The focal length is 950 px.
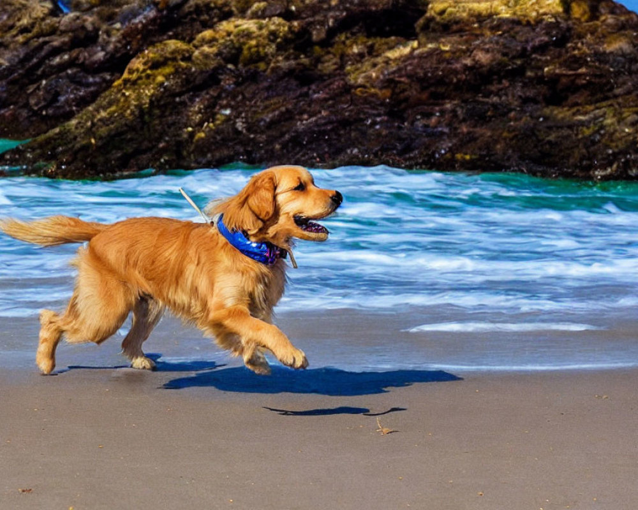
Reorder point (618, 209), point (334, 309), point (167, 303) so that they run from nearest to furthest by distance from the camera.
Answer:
point (167, 303) < point (334, 309) < point (618, 209)

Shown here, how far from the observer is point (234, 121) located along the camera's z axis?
17.5 meters

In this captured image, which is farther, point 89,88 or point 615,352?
point 89,88

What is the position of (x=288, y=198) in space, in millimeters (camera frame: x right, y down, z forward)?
(-157, -293, 4930)

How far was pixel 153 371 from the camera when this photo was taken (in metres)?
5.21

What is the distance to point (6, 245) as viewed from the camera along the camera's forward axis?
9.54 metres

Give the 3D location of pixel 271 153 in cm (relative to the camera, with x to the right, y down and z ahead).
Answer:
(-85, -180, 1691)

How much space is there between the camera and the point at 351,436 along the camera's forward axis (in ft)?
12.5

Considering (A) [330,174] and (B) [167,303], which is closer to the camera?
(B) [167,303]

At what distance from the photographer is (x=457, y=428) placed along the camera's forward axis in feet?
12.9

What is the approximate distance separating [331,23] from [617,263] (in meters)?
11.3

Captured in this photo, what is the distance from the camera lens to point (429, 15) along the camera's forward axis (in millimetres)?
18969

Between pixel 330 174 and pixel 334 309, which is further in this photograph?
pixel 330 174

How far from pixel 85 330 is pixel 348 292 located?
283 cm

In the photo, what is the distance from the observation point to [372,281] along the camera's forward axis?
804cm

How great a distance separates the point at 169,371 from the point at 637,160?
12.9 metres

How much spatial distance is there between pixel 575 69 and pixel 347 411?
14699 mm

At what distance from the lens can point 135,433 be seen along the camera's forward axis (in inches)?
151

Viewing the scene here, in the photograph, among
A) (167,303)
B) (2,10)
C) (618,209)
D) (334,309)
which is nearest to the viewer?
(167,303)

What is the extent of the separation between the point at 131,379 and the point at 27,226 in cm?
123

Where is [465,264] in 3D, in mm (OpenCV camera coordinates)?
(1380, 87, 8953)

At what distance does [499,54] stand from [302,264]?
1031 cm

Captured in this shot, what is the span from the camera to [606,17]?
18969 millimetres
